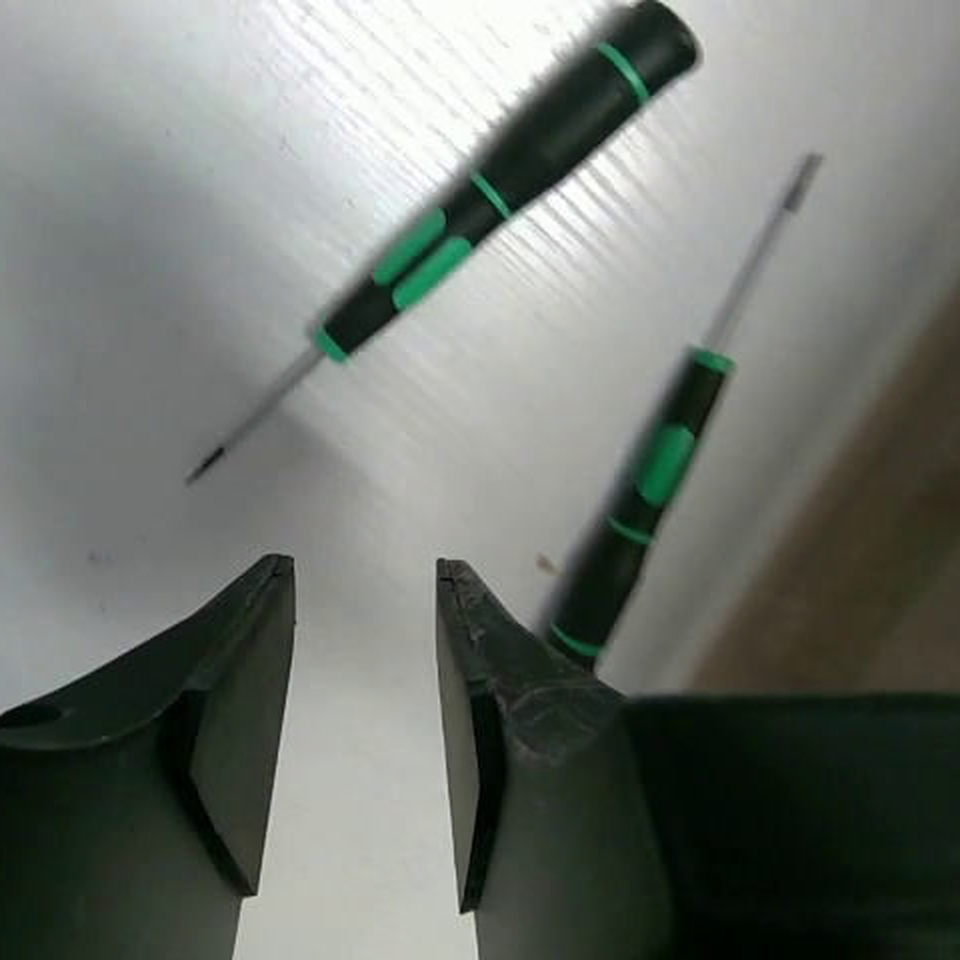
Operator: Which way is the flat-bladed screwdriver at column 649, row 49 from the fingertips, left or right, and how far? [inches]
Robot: right by 2.2
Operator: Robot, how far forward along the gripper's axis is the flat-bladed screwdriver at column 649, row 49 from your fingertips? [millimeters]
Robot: 85
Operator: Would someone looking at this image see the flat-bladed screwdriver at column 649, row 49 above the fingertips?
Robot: yes
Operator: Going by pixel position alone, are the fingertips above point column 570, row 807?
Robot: yes
